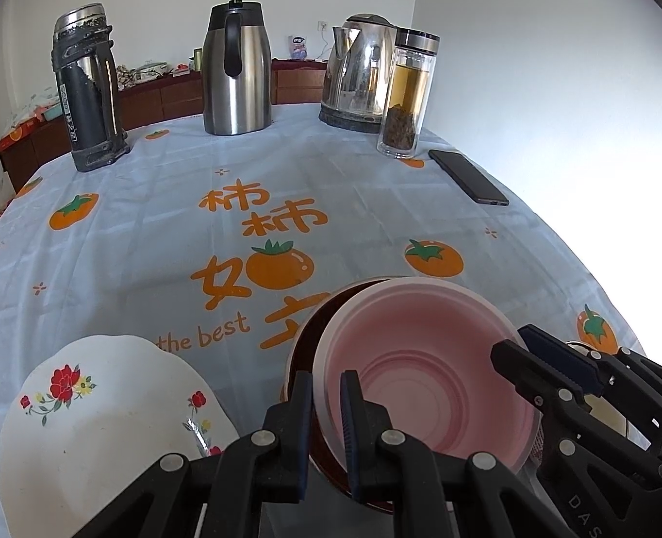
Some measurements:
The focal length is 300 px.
- camera to point (138,85) distance pls
- 1.501 m
- Can you see whether point (423,272) or the phone at (468,177) is farther from the camera?
- the phone at (468,177)
- How far off is the steel jug at (235,70) from whoever took this picture?
- 0.381 m
- For the kettle at (359,75) and the dark red bowl at (293,357), which is farther from the camera?
- the kettle
- distance from camera to the pink bowl at (422,371)?
- 0.168 m
- Say whether the white floral plate at (102,429) sits closer to the lens than point (325,48) does. Answer yes or no.
- yes
